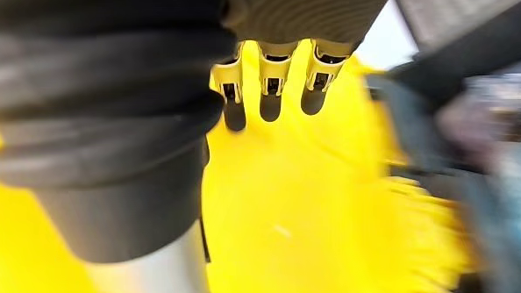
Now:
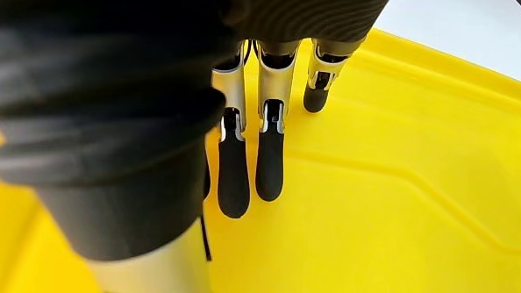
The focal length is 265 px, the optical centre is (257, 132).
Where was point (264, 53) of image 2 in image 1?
on the gripper
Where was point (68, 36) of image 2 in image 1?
on the gripper
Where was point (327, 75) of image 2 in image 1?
on the gripper
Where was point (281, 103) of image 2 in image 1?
on the gripper
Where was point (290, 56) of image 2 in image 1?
on the gripper
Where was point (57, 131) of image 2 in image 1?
on the gripper
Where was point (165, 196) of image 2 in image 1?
on the gripper
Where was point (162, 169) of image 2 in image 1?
on the gripper
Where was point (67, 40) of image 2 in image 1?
on the gripper
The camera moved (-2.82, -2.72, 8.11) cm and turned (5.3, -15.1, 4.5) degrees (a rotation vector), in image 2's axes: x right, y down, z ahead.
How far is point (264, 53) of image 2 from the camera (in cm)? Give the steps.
Match in image 1: it moves with the camera, so can't triangulate
Estimated depth ≈ 12.9 cm
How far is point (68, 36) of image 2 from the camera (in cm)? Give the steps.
Match in image 1: it moves with the camera, so can't triangulate
Estimated depth ≈ 4.0 cm
